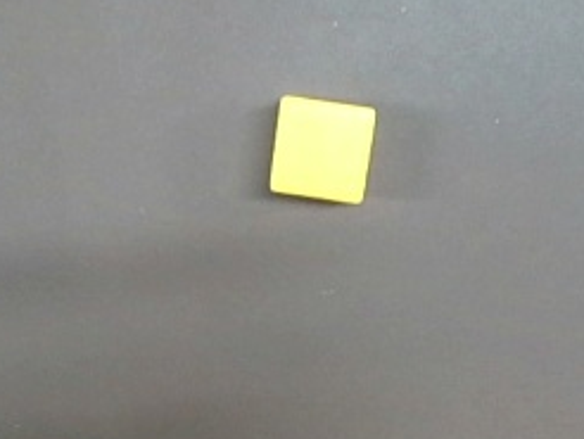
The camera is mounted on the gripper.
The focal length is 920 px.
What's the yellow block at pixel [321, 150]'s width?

52 mm

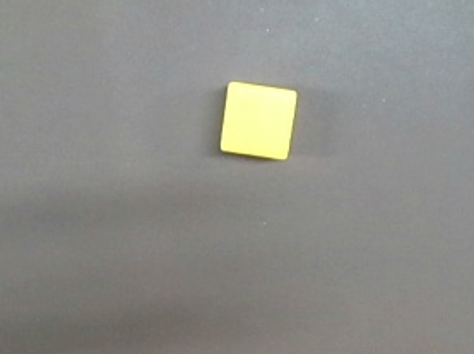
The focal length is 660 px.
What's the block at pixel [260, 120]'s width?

52 mm

